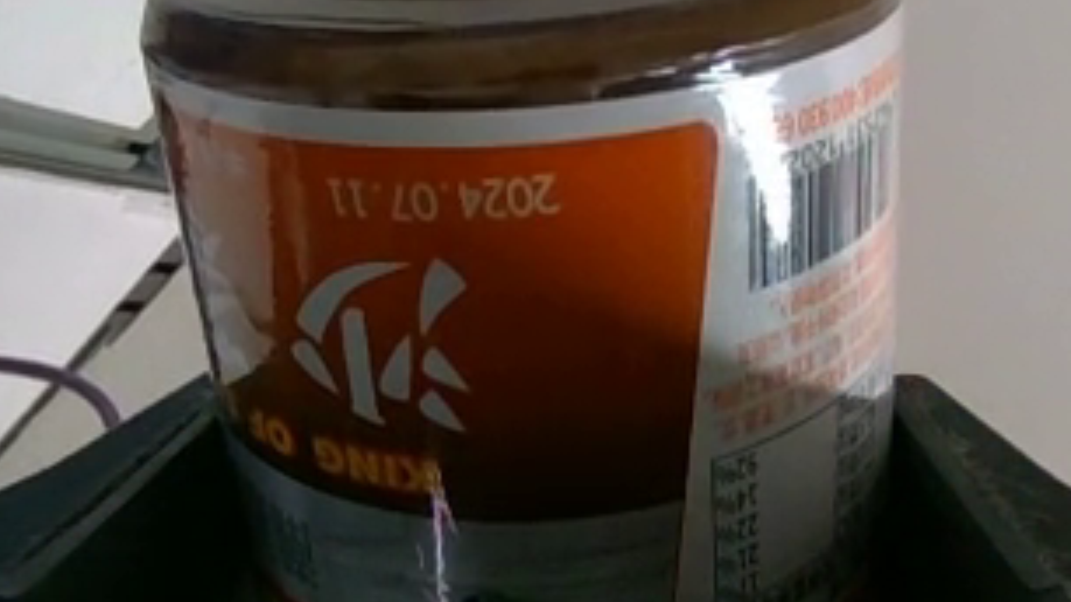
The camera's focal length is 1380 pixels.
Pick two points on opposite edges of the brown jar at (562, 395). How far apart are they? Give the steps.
True size ~ 5.4 cm
Edges: (230, 418), (890, 373)
Size in pixels = sqrt((890 - 230)**2 + (418 - 373)**2) = 662 px
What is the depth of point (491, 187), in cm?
9.0
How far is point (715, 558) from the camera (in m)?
0.105
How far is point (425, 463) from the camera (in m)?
0.099
